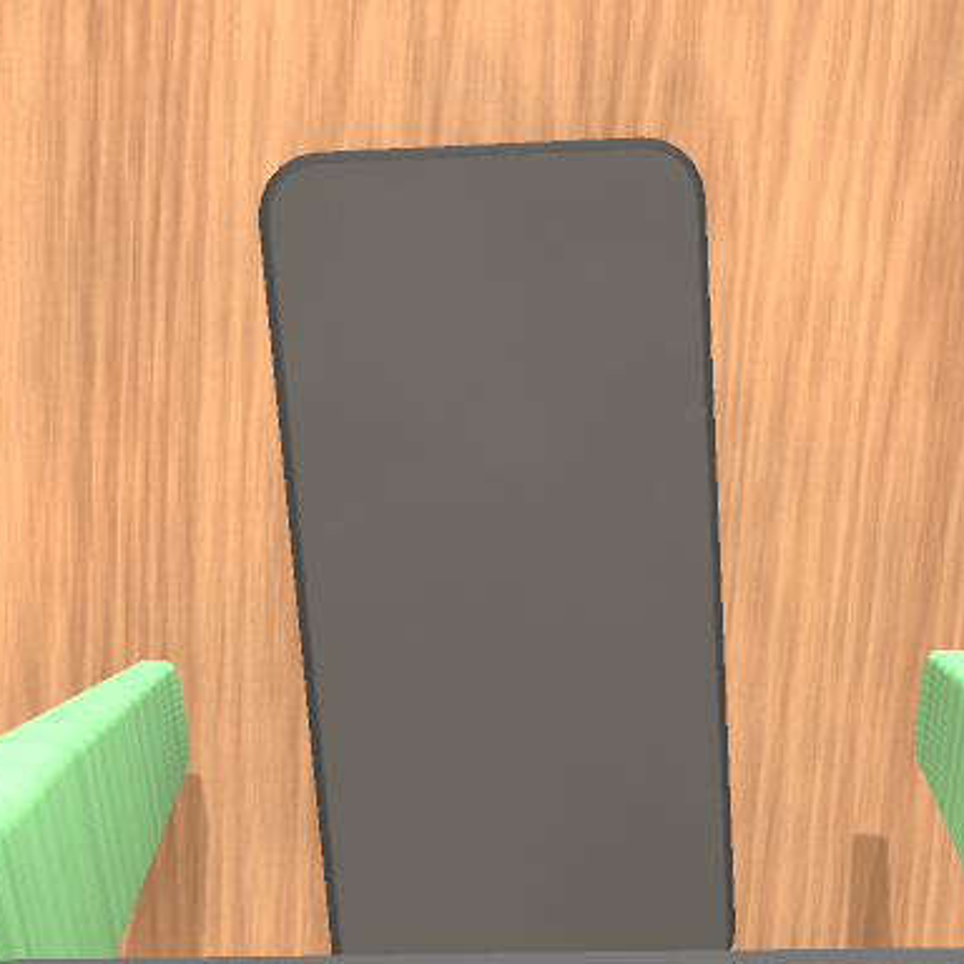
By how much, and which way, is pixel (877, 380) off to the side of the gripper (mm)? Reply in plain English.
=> To line the gripper up with pixel (877, 380), it needs to move 55 mm right.
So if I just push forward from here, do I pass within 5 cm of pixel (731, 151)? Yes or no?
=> no
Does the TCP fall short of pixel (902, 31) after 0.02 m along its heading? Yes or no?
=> yes
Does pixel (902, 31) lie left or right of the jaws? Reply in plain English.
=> The side of the gripper that pixel (902, 31) is on is the right.
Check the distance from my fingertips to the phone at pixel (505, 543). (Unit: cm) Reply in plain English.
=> From the end effector fingertips to the phone at pixel (505, 543) it is 2.6 cm.
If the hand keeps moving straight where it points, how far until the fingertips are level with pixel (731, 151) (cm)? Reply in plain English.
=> The approach depth from the fingertips to pixel (731, 151) is about 4.0 cm.
